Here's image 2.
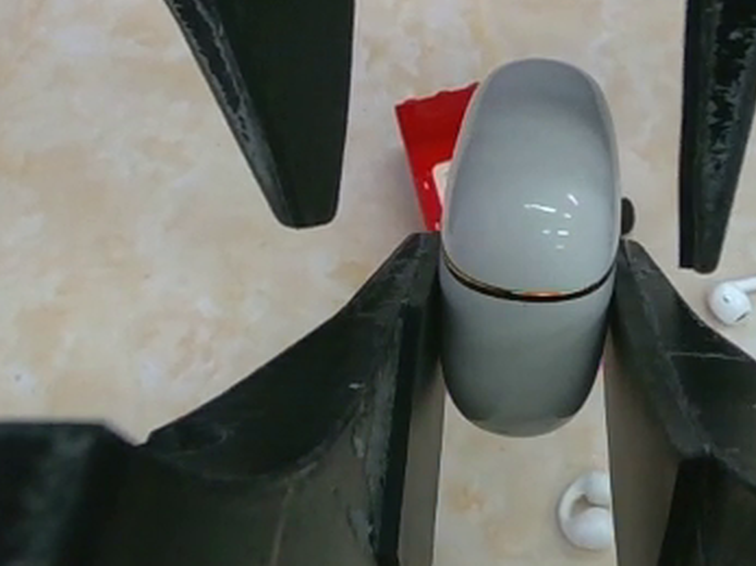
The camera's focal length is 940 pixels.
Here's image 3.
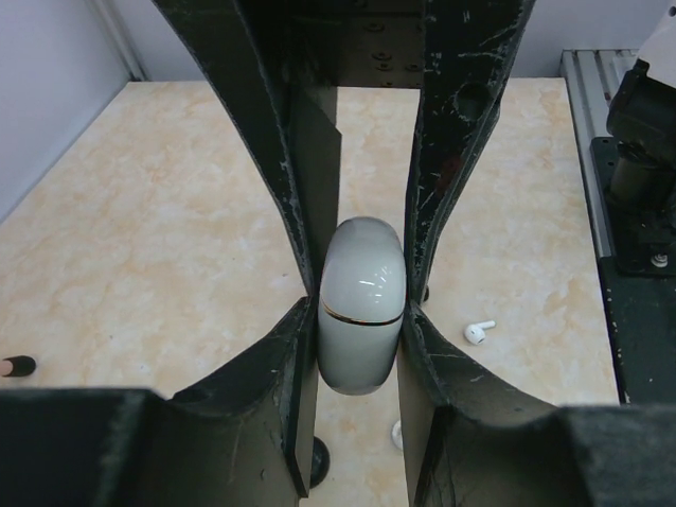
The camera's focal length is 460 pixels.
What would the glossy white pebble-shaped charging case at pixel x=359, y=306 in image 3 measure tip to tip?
4.8 cm or so.
